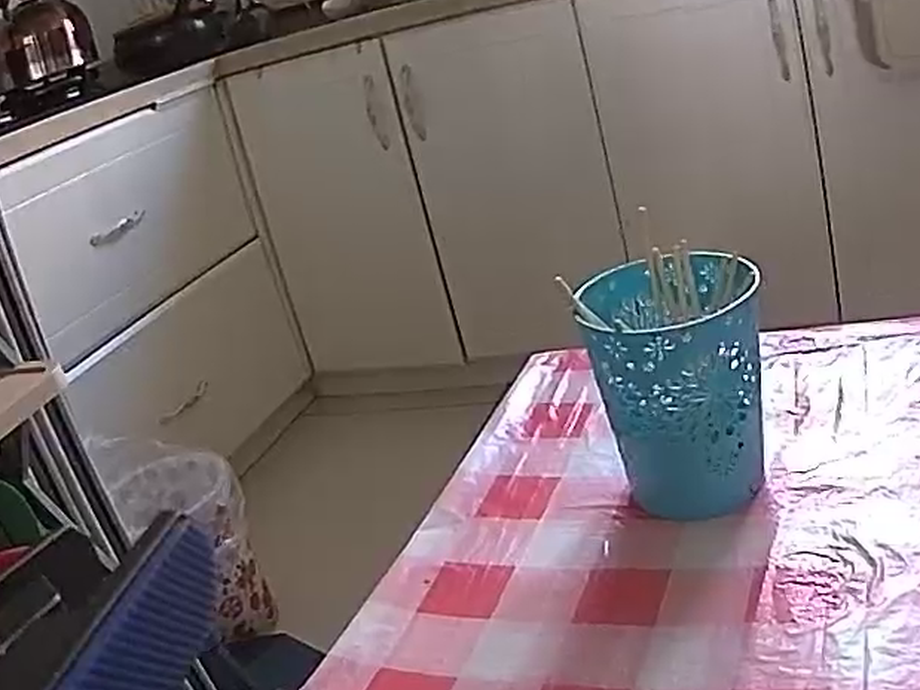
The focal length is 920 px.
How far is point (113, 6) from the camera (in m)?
2.088
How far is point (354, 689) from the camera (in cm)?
51.2
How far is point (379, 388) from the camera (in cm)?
193.6
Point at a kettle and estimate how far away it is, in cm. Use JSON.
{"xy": [39, 43], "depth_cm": 152.3}
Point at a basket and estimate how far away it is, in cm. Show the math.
Position in the image: (682, 393)
Edges: (599, 388), (758, 384)
Span in pixels = sqrt((758 - 599)^2 + (388 - 384)^2) = 159 px
Physical span ≈ 10.7 cm
Distance = focal length * physical span / span in pixels = 920 * 10.7 / 159 = 61.9 cm
